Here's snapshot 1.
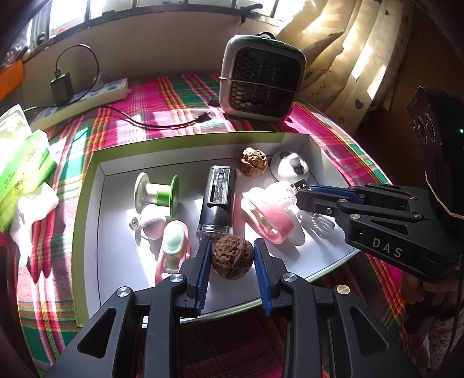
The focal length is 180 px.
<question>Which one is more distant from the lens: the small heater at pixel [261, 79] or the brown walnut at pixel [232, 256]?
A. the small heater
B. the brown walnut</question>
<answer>A</answer>
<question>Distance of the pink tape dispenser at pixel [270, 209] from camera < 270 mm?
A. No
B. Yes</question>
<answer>B</answer>
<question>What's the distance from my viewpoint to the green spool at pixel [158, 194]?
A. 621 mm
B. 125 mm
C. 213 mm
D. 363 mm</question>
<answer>B</answer>
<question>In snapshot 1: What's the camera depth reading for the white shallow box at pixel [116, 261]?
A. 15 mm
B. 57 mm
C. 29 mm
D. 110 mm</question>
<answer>D</answer>
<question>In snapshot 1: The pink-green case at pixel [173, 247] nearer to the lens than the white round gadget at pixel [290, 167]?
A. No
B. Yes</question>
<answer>B</answer>
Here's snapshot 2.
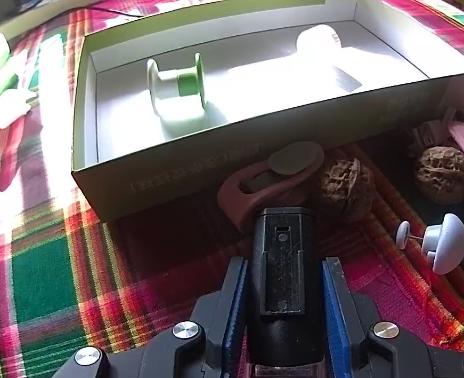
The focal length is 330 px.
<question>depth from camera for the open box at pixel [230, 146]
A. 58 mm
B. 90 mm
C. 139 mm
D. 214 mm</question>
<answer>C</answer>
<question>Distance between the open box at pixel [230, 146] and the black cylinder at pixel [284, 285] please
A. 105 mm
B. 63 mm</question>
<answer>B</answer>
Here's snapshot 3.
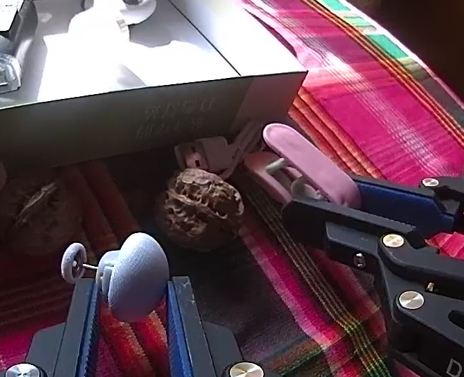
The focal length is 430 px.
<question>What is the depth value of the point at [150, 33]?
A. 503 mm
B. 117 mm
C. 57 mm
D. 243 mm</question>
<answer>D</answer>
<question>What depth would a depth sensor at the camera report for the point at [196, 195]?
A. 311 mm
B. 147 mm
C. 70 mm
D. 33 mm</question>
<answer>B</answer>
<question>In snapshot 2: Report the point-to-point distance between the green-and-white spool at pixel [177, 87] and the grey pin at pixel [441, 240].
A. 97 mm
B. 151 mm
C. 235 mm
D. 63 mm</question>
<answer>B</answer>
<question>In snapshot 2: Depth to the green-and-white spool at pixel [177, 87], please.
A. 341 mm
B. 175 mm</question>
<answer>B</answer>
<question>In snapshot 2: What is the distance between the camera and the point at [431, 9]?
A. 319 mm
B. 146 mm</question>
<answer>A</answer>
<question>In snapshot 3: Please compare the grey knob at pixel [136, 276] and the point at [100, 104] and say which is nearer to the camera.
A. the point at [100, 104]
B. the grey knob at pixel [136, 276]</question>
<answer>B</answer>
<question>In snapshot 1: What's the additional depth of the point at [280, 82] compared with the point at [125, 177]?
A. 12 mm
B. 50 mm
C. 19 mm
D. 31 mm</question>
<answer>B</answer>
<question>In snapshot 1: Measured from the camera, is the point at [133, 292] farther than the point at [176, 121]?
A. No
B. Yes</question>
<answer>A</answer>
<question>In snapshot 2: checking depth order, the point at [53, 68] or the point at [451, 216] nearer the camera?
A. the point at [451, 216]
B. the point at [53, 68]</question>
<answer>A</answer>
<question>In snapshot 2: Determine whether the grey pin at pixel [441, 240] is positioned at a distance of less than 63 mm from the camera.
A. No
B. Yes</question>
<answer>A</answer>
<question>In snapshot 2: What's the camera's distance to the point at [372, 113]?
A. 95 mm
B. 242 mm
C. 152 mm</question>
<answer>C</answer>
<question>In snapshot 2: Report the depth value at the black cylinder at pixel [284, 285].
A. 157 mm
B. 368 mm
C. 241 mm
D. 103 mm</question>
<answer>D</answer>
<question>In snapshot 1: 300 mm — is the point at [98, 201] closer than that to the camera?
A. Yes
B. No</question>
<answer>A</answer>
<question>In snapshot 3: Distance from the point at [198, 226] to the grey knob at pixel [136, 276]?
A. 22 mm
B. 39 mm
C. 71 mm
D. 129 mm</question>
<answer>B</answer>
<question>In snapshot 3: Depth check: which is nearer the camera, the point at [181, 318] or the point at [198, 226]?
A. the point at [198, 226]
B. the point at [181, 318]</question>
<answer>B</answer>
